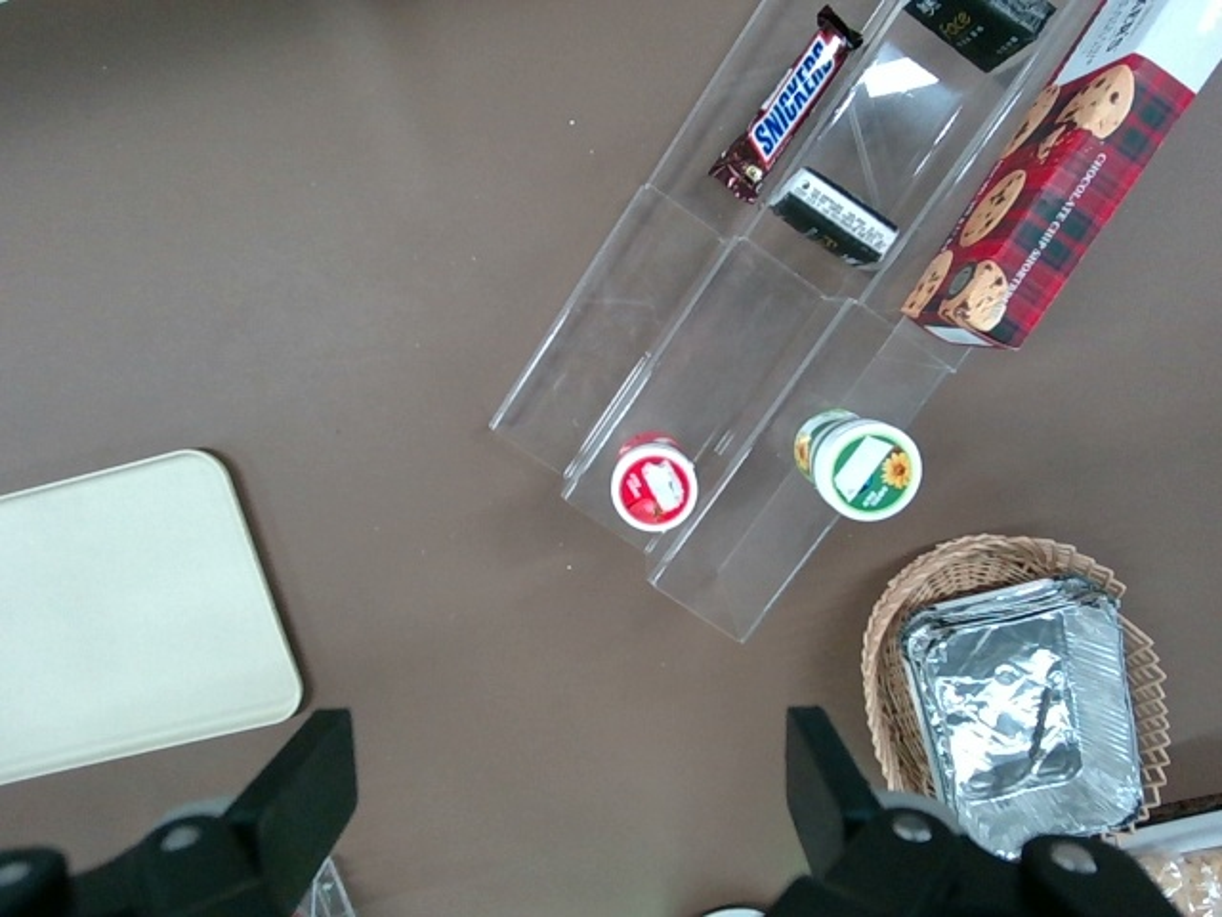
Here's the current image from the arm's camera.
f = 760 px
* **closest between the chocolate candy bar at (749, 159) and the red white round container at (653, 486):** the red white round container
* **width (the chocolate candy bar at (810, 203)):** 3.4 cm
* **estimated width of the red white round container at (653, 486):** 4.7 cm
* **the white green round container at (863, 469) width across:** 5.1 cm
